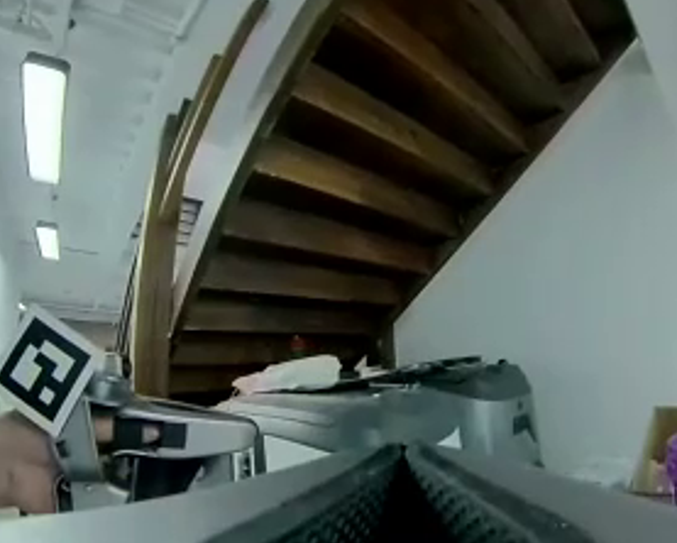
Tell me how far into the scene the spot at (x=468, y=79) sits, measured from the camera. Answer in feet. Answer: 4.2 ft
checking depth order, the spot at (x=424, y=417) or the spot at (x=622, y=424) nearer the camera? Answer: The spot at (x=424, y=417)
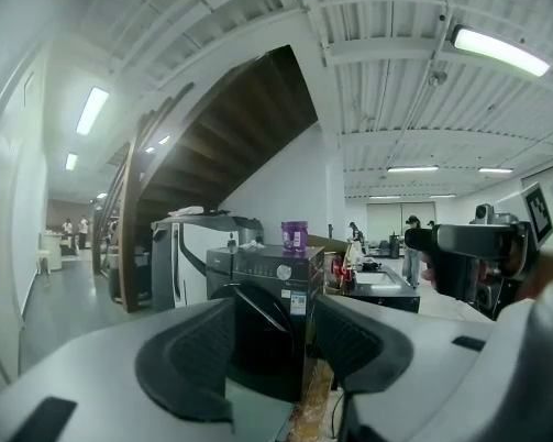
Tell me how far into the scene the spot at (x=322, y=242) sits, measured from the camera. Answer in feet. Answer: 5.1 ft
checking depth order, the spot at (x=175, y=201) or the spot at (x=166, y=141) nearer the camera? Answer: The spot at (x=166, y=141)
